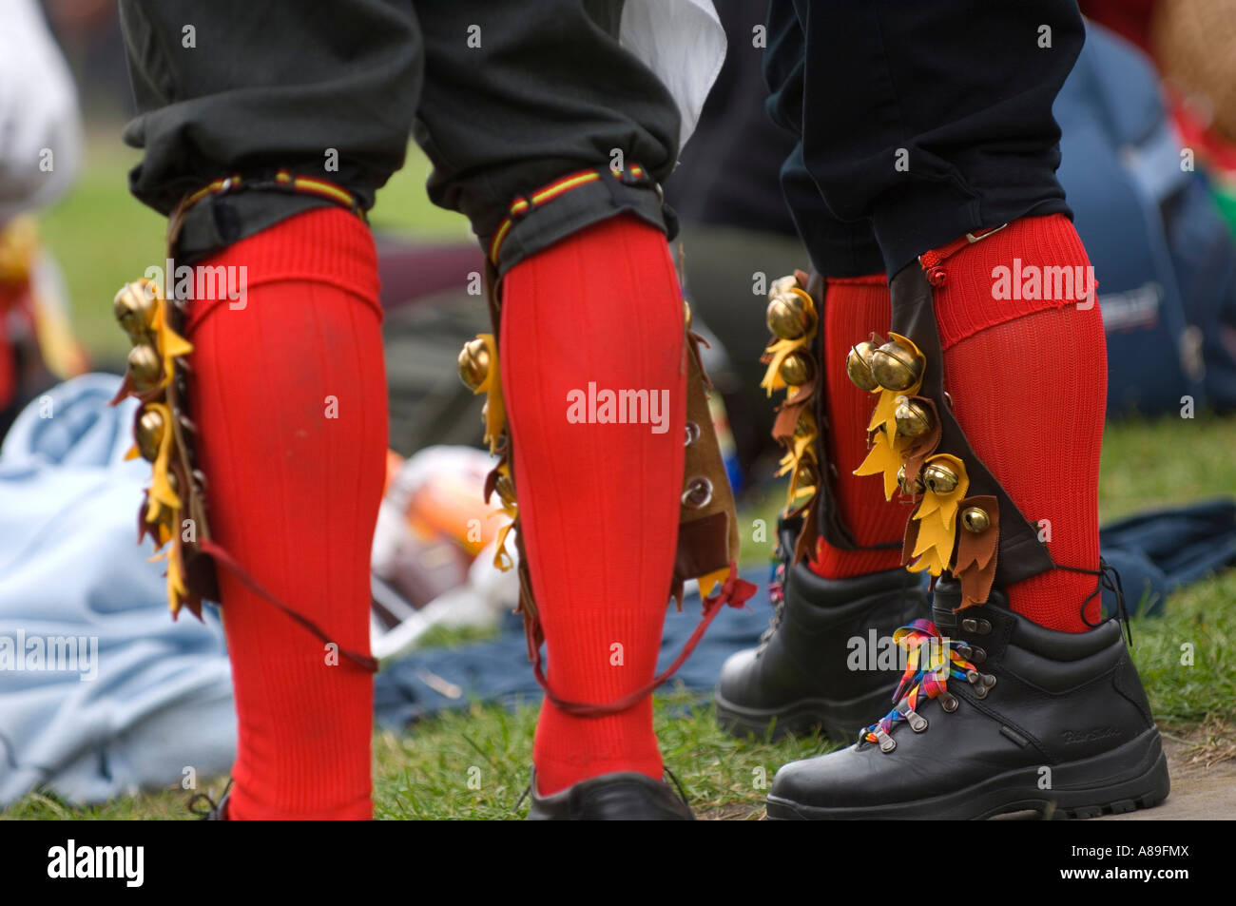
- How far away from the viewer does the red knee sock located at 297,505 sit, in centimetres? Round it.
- The red knee sock located at 297,505 sits about 135 centimetres away.
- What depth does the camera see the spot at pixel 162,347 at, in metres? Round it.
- I'd estimate 1.36 metres.
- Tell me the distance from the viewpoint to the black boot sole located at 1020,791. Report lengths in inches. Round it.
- It's 56 inches away.
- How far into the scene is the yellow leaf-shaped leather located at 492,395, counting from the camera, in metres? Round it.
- 1.44 metres from the camera.
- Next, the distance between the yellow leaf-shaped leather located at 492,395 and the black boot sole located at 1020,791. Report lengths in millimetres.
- About 449 millimetres.
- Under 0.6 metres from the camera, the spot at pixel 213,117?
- No
